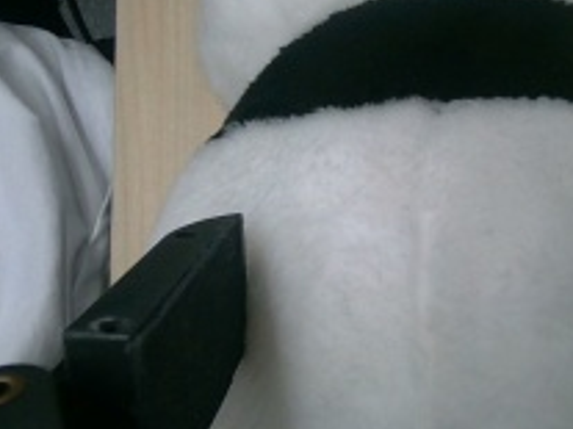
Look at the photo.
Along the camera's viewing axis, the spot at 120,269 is 238 millimeters out.
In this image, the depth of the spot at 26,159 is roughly 340 millimeters.
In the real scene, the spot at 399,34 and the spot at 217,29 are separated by 66 millimeters, point to point.
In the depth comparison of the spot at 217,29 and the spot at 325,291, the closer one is the spot at 325,291.
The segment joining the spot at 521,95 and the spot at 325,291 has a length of 43 millimeters.
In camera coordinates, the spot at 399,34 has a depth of 100 millimeters.
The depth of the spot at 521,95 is 89 millimeters.
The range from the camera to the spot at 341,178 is 90 millimeters.
